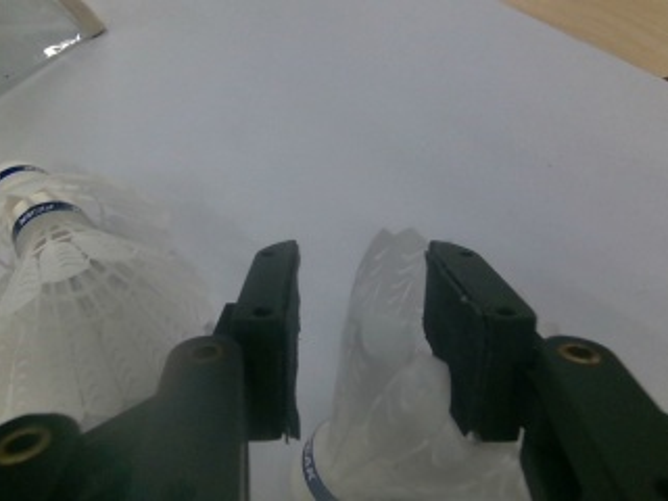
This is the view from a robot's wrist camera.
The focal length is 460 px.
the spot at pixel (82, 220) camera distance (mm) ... 152
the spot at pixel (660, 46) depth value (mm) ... 243
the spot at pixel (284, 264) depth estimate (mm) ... 98
